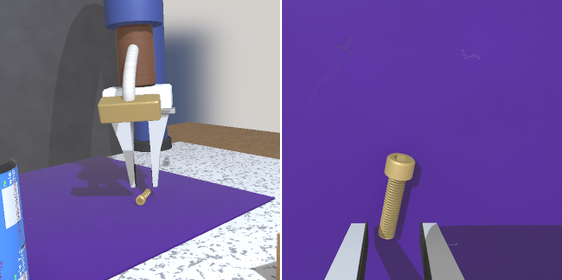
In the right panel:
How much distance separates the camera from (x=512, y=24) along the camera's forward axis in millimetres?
113

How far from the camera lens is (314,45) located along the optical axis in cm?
10.9

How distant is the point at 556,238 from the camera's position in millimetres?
148

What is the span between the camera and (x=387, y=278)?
0.150 metres

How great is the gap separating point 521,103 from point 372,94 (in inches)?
2.46

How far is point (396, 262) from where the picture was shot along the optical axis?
14.7 centimetres

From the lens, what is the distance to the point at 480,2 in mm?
110

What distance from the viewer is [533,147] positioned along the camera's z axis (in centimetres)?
13.1

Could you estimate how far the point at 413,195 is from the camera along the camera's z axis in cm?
13.4

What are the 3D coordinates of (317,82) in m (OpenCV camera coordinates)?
(-0.044, -0.024, 0.114)

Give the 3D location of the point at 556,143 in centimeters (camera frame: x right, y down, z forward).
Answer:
(5.8, 0.1, 13.1)

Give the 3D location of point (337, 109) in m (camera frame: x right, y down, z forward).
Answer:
(-0.036, -0.013, 0.118)

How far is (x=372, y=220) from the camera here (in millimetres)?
137
